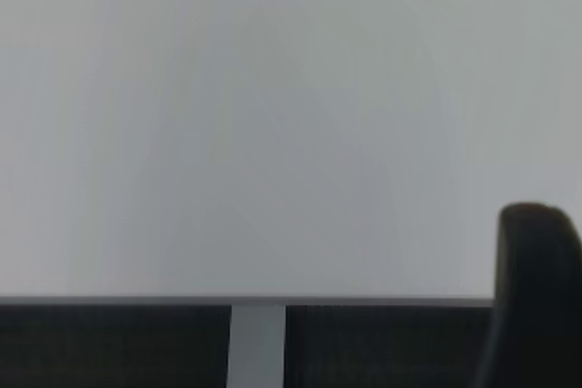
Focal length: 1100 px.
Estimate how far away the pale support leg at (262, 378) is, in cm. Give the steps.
True size ≈ 6.4 cm
Endpoints: (228, 377), (282, 379)
Size in the image = √((282 - 228)² + (379 - 377)²) = 54 px
Distance = focal length × true size / size in the image = 1100 × 6.4 / 54 = 130.4 cm
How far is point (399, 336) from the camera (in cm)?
134.9
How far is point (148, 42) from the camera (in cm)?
52.6
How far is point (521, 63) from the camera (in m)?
0.516
